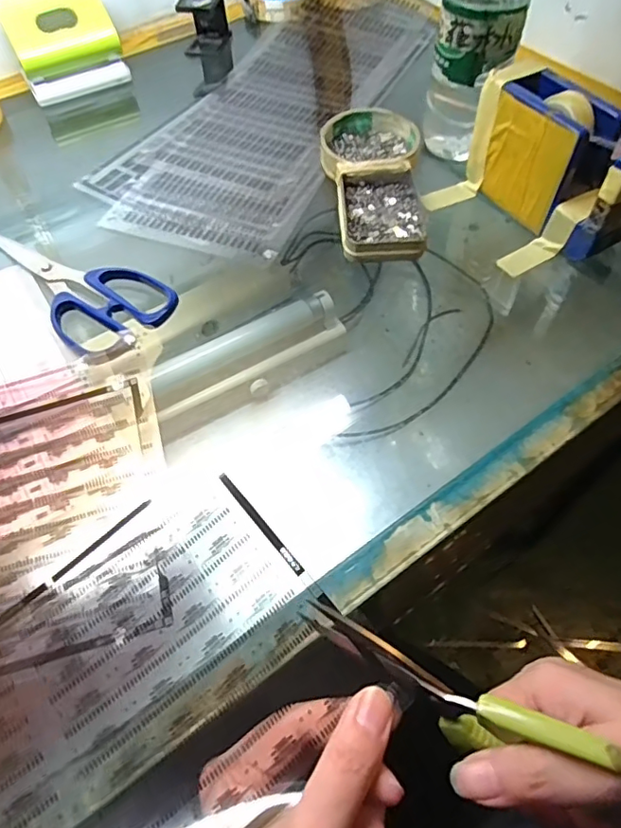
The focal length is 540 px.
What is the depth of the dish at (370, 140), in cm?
46.1
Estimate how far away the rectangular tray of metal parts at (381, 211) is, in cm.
41.7
